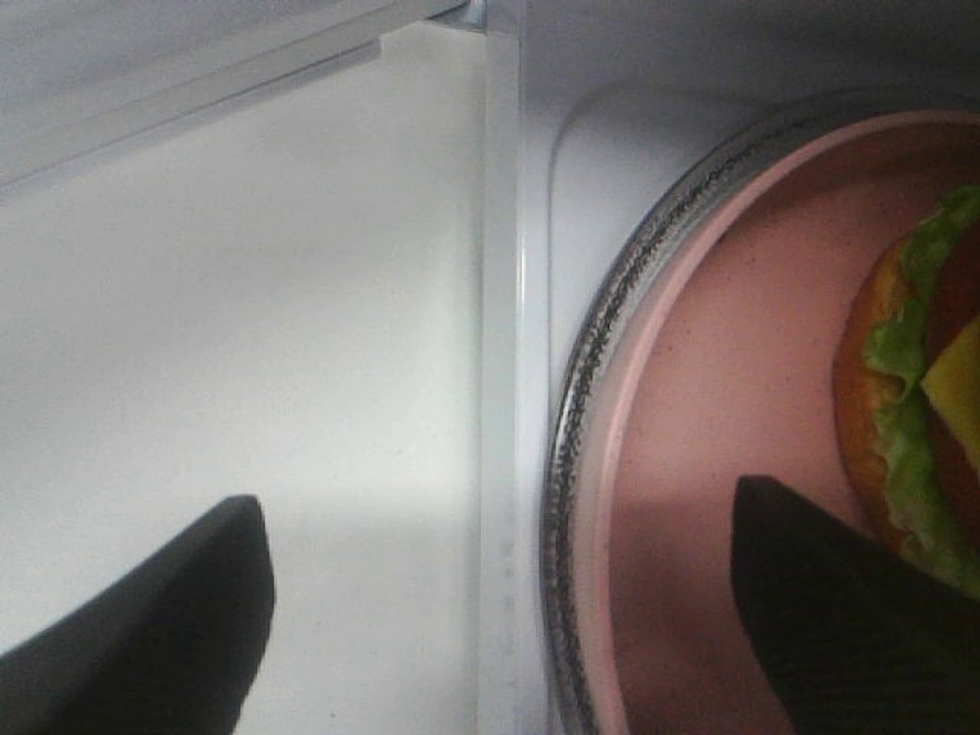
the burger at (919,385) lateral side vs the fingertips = Right
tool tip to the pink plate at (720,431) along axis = 6.2 centimetres
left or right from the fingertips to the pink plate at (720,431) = Right
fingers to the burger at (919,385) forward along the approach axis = 4.5 centimetres
